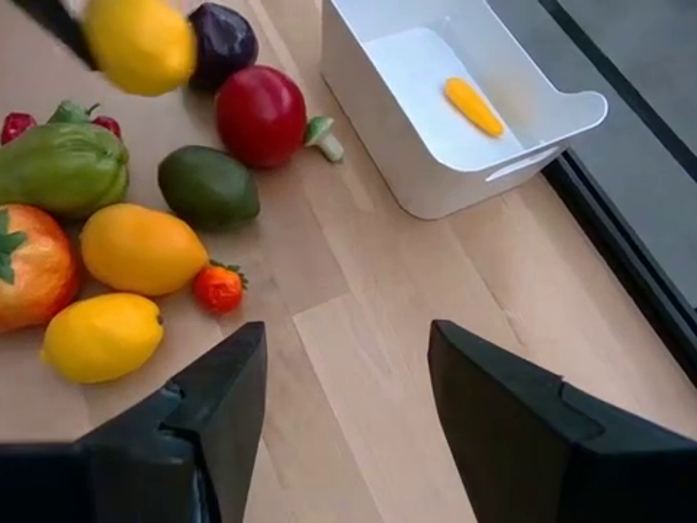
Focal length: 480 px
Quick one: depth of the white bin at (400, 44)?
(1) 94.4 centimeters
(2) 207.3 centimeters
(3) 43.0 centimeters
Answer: (3)
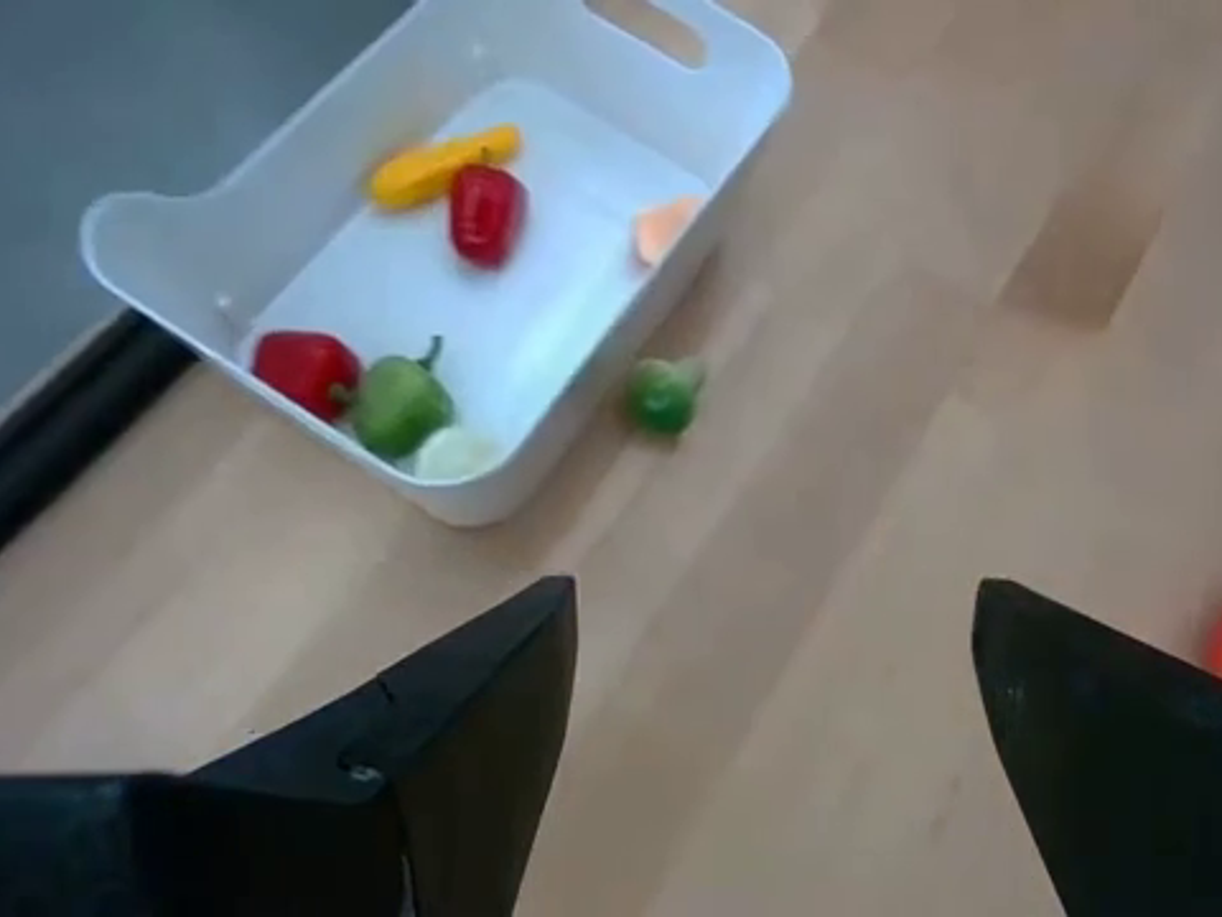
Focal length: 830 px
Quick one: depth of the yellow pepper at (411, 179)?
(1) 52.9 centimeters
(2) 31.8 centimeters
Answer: (2)
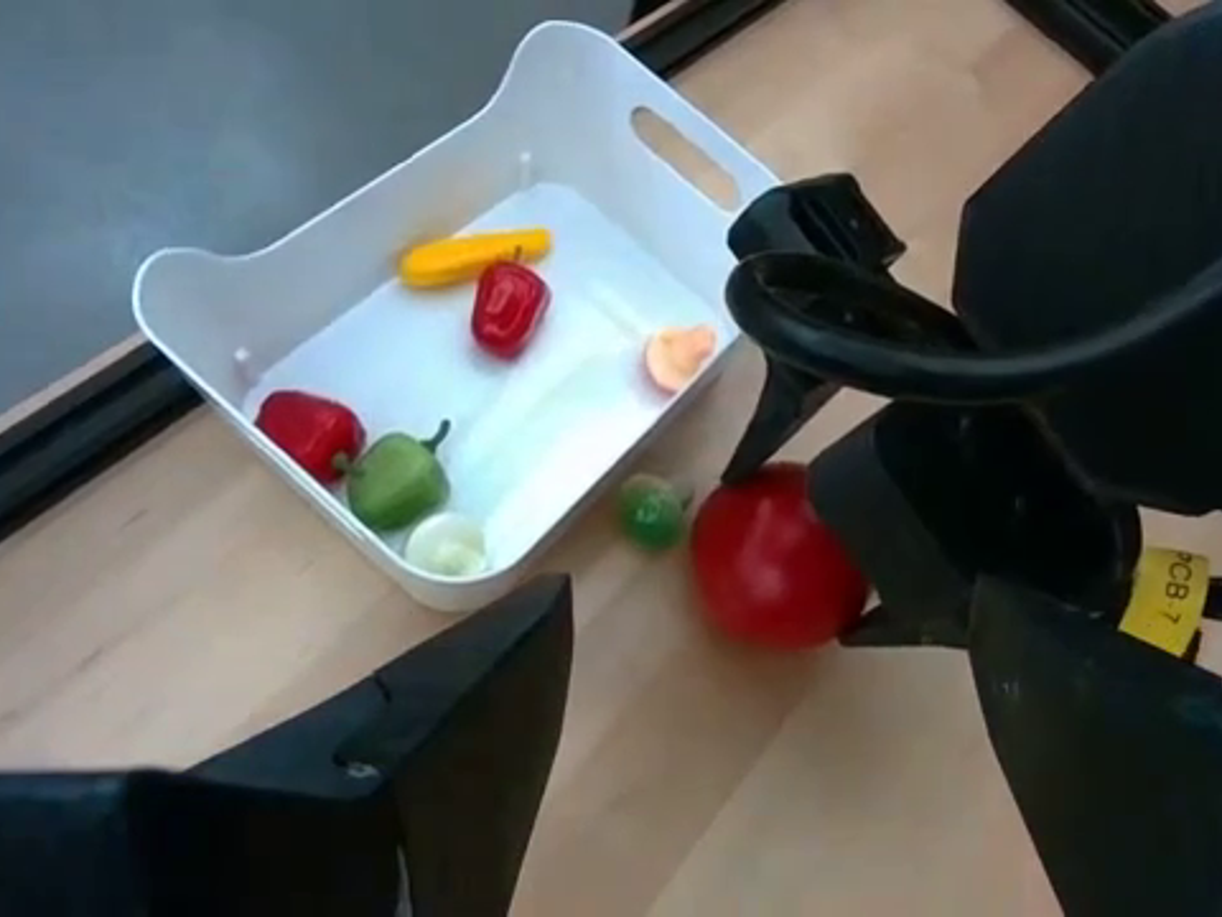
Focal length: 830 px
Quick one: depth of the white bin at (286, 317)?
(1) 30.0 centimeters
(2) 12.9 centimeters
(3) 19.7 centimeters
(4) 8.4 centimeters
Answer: (1)
